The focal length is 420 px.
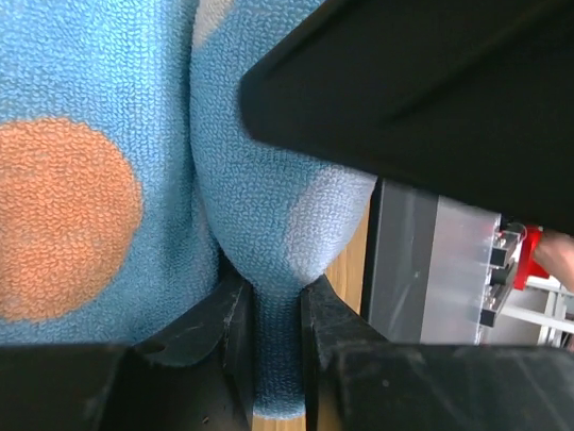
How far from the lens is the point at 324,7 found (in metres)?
0.081

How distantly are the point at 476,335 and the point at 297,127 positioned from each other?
0.781 metres

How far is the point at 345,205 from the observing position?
11.1 centimetres

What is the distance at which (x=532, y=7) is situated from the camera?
2.41 inches

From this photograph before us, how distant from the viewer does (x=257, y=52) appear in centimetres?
9.6

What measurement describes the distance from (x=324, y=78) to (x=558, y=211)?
4.9 centimetres

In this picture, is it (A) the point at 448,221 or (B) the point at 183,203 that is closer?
(B) the point at 183,203

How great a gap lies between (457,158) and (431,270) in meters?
0.352

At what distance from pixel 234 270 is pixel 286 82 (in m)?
0.064

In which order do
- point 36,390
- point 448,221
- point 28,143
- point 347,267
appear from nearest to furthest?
point 36,390 < point 28,143 < point 347,267 < point 448,221

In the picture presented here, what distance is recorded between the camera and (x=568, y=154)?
0.064 metres

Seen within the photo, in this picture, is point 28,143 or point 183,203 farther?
point 183,203

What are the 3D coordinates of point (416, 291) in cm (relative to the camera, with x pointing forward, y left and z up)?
(37.0, -11.6, -6.8)

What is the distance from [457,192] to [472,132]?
0.41 inches

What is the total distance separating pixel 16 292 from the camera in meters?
0.094

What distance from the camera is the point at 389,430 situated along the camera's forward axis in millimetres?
29

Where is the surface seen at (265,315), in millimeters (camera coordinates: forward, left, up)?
(117, 6, -28)

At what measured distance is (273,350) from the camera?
118 millimetres

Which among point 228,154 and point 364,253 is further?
point 364,253

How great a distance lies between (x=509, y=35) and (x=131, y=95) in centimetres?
8.3

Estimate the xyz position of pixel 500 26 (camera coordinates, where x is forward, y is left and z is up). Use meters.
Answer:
(0.065, -0.034, 0.030)

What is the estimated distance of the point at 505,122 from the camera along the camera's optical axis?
2.68 inches

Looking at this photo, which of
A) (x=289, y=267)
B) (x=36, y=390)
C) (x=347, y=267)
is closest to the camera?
(x=36, y=390)
